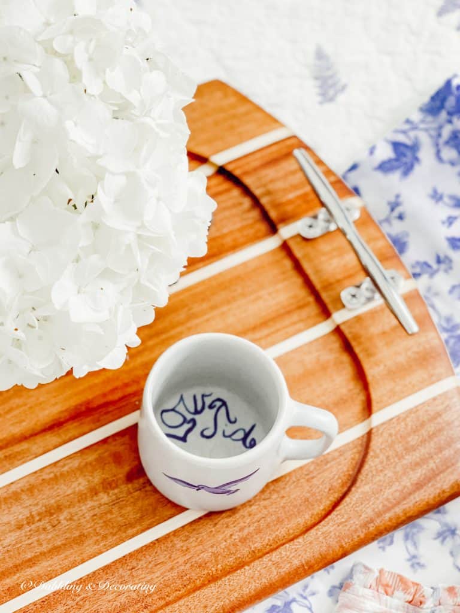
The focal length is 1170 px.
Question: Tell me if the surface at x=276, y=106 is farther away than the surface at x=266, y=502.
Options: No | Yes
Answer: Yes

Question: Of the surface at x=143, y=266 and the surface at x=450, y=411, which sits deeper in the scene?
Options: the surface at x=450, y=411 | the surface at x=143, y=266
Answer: the surface at x=450, y=411

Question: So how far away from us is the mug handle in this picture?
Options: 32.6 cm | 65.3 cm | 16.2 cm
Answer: 65.3 cm

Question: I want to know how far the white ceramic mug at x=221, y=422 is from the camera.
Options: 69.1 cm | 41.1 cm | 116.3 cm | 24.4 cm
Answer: 69.1 cm

